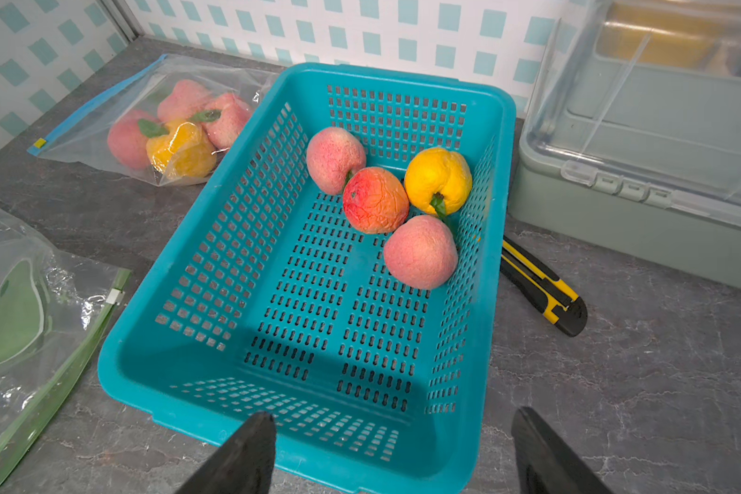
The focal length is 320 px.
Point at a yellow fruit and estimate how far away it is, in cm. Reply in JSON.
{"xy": [180, 151], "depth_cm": 36.7}
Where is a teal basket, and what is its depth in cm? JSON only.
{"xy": [271, 319], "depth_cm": 33.5}
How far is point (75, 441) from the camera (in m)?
0.293
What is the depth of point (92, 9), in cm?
60.0
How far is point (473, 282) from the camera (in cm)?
24.9
